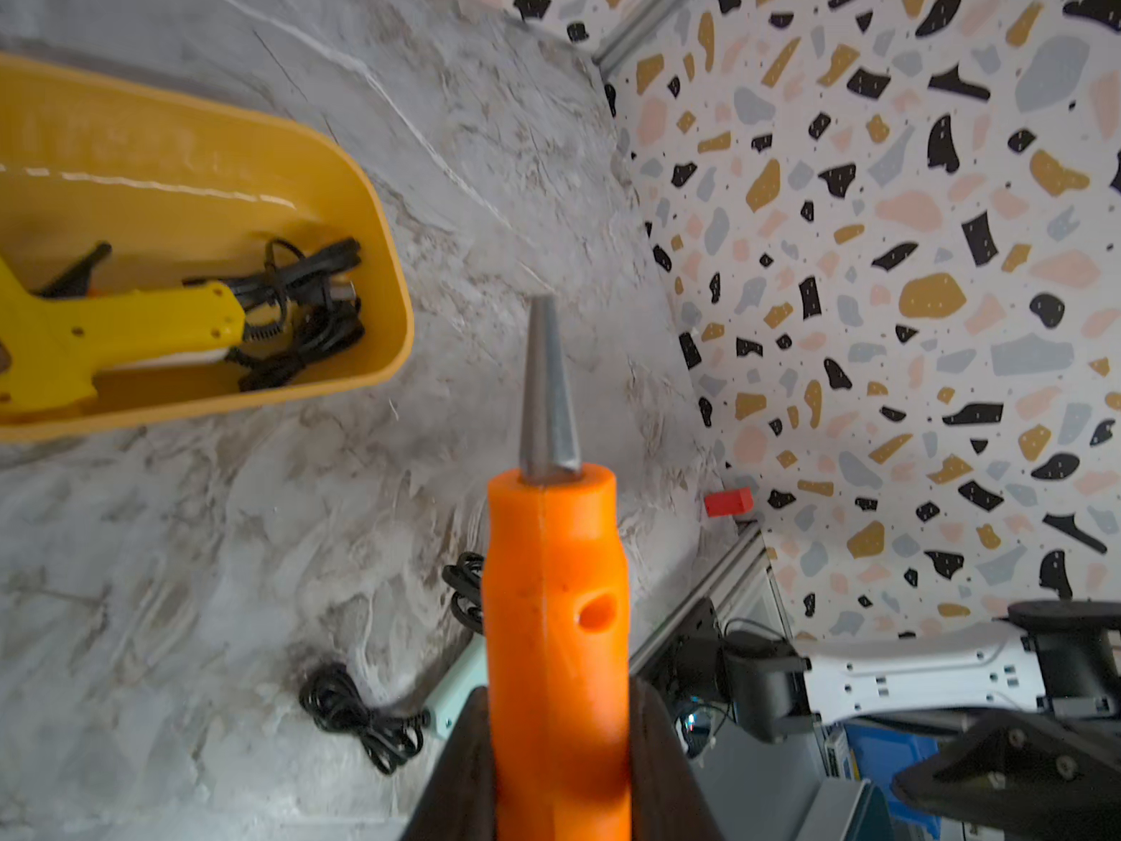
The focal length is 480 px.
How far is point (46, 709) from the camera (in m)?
0.233
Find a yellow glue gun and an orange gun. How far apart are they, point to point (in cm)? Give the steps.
Yellow glue gun: at (67, 335), depth ≈ 22.4 cm
Orange gun: at (556, 577), depth ≈ 6.3 cm
Offset across the image ≈ 23.8 cm
Depth offset = 22.4 - 6.3 = 16.1 cm
Straight-line distance = √(offset across the image² + depth offset²) = √(23.8² + 16.1²) = 28.7 cm
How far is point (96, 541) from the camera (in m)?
0.256
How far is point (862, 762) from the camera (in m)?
0.849
